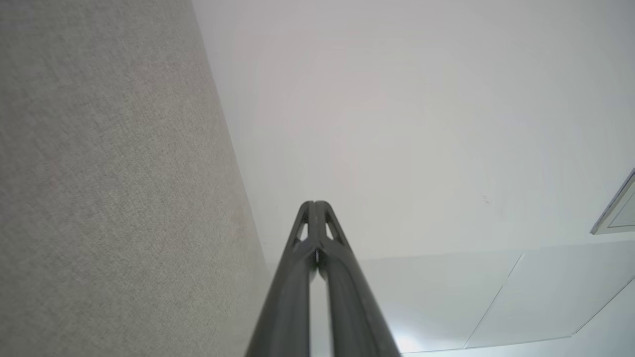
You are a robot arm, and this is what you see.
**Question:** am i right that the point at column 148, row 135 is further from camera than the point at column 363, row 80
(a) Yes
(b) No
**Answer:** b

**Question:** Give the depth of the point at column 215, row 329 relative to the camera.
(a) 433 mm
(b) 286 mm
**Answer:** b

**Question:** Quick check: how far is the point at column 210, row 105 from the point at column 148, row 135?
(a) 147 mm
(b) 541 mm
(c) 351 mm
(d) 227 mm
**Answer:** a

